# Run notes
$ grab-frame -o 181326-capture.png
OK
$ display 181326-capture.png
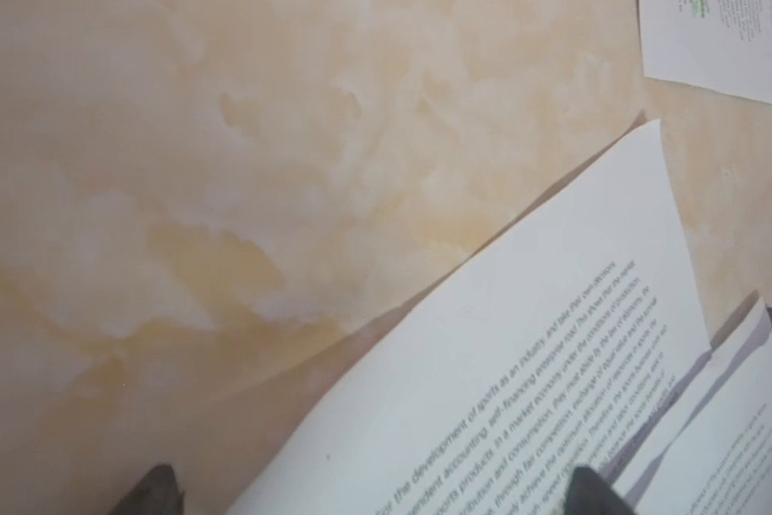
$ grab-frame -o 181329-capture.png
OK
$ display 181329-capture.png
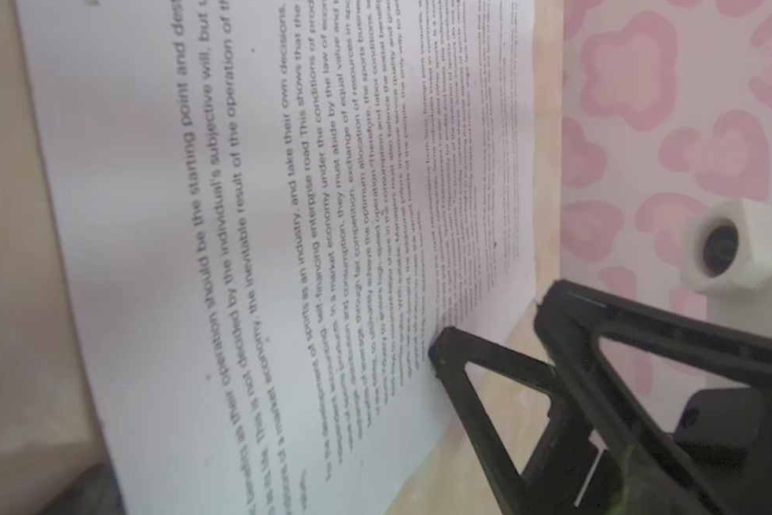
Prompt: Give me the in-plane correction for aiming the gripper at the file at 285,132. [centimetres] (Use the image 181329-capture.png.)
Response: left 2.0 cm / up 4.0 cm

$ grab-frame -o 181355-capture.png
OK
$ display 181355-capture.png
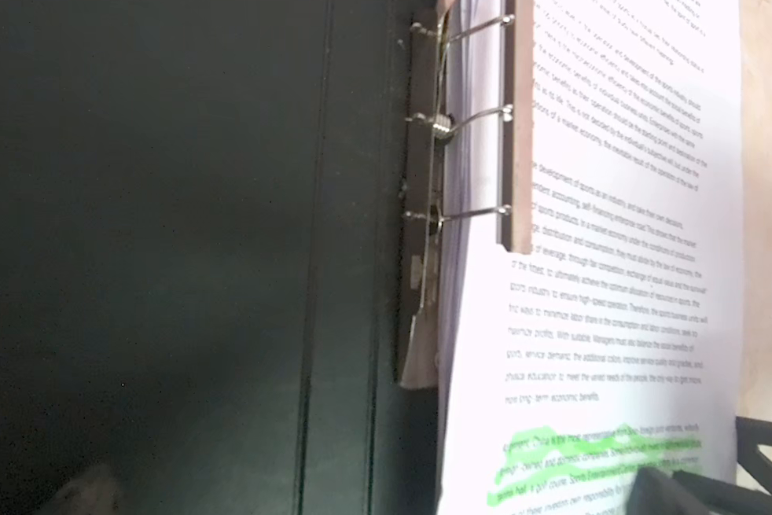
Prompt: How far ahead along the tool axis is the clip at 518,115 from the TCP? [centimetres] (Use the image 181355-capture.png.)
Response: 7.2 cm

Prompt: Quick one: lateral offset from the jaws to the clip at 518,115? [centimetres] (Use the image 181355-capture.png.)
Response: right 4.2 cm

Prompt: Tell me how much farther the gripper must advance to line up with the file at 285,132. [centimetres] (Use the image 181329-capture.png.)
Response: 6.8 cm

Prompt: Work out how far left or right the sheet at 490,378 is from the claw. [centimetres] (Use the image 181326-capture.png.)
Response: right 3.7 cm

